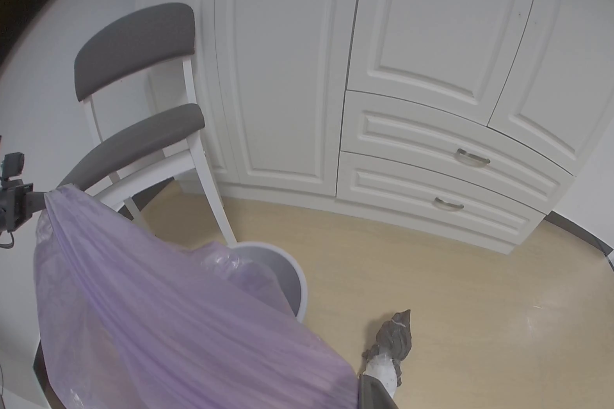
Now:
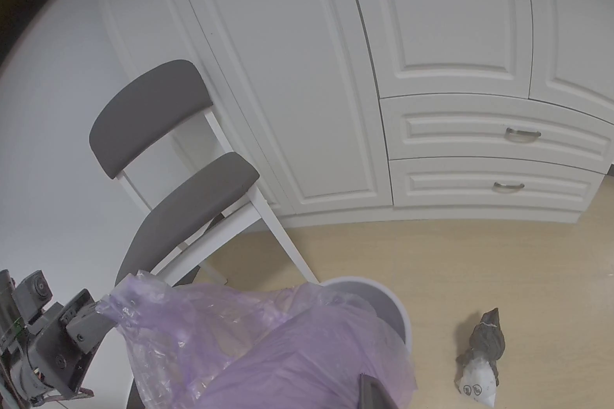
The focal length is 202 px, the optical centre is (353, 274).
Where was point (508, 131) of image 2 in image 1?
[460, 151]
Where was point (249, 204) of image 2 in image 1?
[187, 151]
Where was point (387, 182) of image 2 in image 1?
[334, 172]
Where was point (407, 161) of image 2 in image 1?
[357, 157]
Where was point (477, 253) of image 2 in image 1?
[404, 259]
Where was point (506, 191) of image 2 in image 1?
[445, 208]
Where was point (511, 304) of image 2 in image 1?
[428, 311]
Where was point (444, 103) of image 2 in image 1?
[405, 110]
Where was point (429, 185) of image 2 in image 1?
[373, 185]
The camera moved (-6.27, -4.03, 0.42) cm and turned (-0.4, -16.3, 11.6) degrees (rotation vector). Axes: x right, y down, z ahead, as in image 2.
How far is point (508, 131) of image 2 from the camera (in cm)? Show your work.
In image 1: (460, 151)
Lens distortion: too large to triangulate
Estimated depth ≈ 39.4 cm
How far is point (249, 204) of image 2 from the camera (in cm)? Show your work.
In image 1: (187, 151)
Lens distortion: too large to triangulate
Estimated depth ≈ 35.6 cm
